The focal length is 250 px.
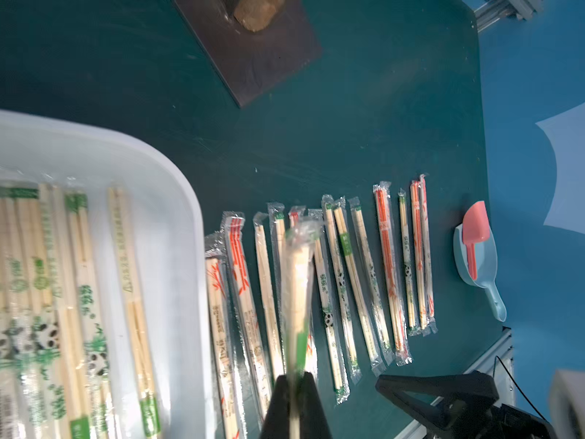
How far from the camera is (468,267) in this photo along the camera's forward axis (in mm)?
460

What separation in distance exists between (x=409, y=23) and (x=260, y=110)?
32.9cm

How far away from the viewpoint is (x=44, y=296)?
6.34 inches

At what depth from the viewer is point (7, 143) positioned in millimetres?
132

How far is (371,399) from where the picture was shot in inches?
12.78

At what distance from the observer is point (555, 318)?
20.43 inches

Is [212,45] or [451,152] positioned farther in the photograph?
[451,152]

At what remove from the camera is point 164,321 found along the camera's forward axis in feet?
0.646

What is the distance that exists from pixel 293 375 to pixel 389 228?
0.308 metres

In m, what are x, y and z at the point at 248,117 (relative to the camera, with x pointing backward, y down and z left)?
(-0.248, -0.094, 0.044)

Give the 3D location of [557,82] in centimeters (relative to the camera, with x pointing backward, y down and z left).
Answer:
(-48.3, -24.9, -51.3)

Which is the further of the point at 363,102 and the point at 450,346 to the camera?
the point at 450,346

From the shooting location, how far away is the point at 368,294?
33.0cm

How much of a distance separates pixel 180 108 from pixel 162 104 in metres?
0.013

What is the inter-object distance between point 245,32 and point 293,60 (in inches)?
2.23

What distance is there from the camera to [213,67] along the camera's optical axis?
0.234 metres

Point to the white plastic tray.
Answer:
(181, 198)

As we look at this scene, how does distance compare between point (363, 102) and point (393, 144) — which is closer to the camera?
point (363, 102)
